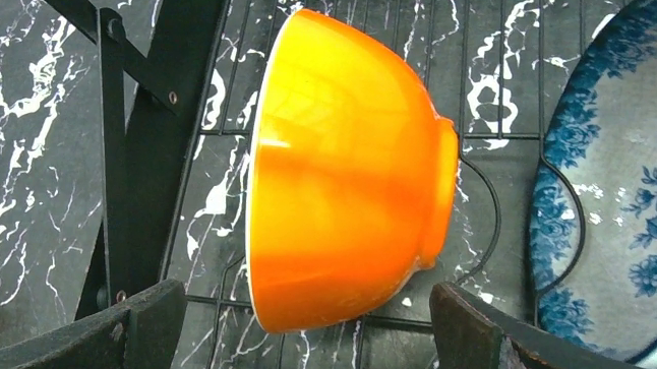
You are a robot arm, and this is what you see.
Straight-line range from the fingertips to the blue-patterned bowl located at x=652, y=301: 13 cm.
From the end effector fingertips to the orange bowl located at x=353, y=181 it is 5 cm.
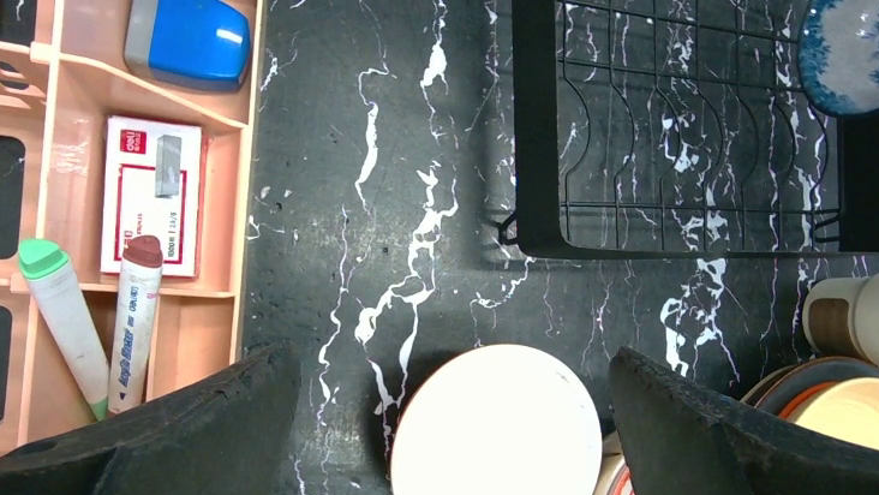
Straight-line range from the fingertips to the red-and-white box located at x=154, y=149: 18 cm.
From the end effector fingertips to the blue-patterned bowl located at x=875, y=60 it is 32 cm.
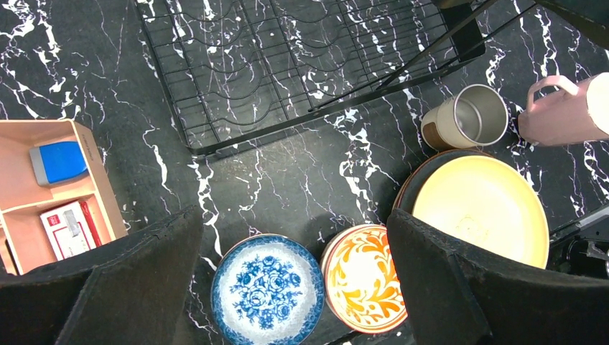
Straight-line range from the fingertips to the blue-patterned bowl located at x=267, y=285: 25 cm.
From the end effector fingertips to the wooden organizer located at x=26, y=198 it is 31 cm.
